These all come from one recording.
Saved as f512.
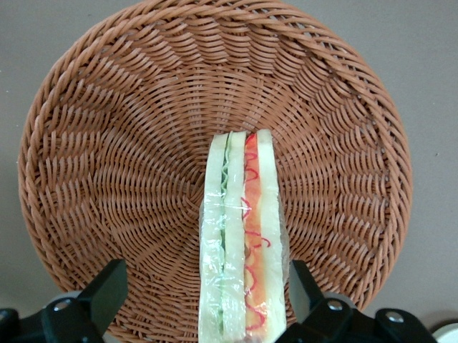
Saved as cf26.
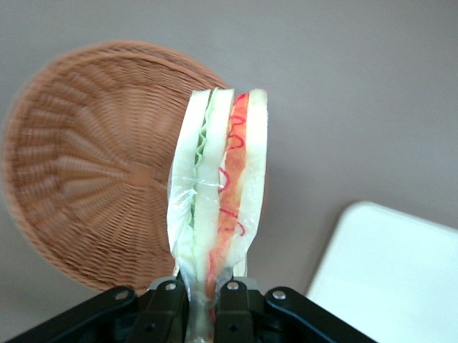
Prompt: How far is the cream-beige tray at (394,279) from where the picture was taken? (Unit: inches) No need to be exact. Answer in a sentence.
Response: Judging by eye, the cream-beige tray at (394,279) is 16 in from the camera.

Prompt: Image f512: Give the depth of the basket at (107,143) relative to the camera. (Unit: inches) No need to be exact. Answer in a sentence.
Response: Measured from the camera, the basket at (107,143) is 10 in away.

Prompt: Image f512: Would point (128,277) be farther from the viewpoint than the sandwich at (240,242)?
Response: yes

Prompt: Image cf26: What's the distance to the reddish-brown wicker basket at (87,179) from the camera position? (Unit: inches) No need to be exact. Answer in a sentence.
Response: Relative to the camera, the reddish-brown wicker basket at (87,179) sits at a depth of 14 in.

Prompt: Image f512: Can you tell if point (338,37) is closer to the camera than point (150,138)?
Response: yes

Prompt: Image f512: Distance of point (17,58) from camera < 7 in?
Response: no

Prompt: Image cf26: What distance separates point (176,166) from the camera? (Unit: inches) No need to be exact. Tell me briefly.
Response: From the lens, point (176,166) is about 6 in away.

